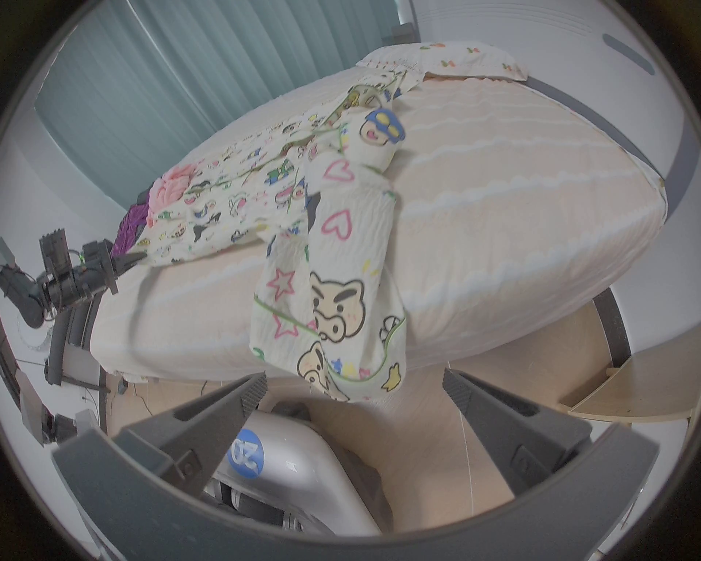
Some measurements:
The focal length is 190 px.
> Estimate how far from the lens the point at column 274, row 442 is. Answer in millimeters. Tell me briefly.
From the viewpoint of this photo, the point at column 274, row 442 is 251 mm away.
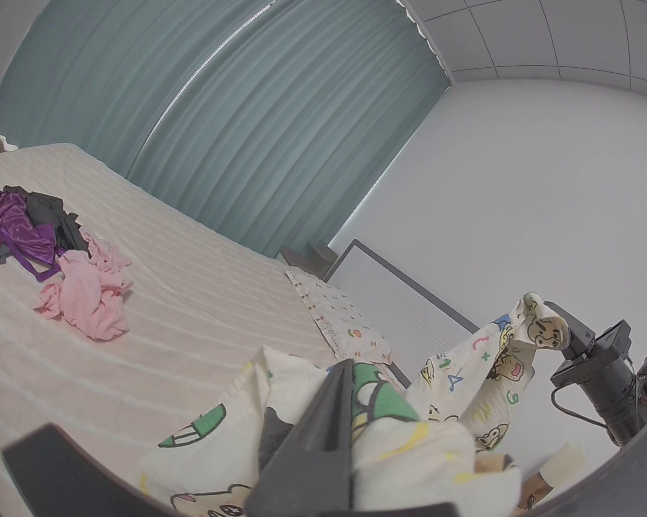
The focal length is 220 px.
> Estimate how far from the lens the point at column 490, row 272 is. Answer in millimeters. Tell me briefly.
From the viewpoint of this photo, the point at column 490, row 272 is 904 mm away.
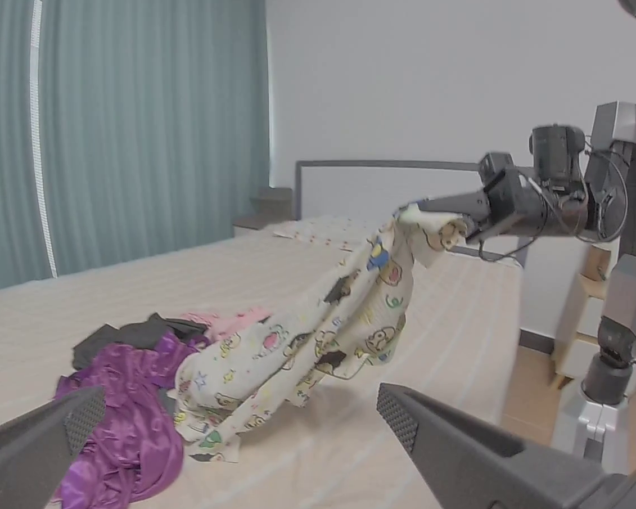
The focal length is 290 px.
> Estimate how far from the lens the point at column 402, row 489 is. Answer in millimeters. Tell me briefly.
From the viewpoint of this photo, the point at column 402, row 489 is 350 mm away.
